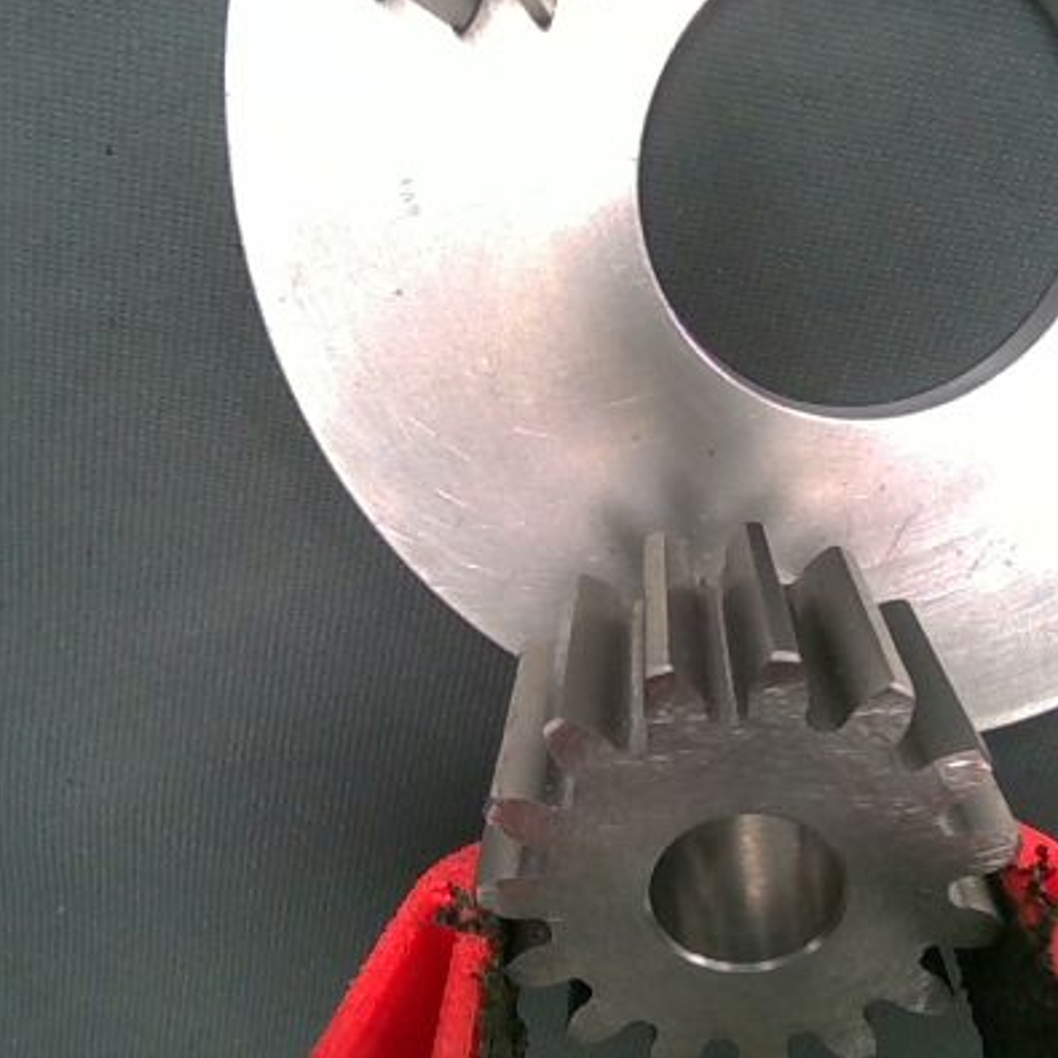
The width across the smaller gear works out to 40 mm.
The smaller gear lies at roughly 88 mm from the camera.
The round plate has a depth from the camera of 113 mm.
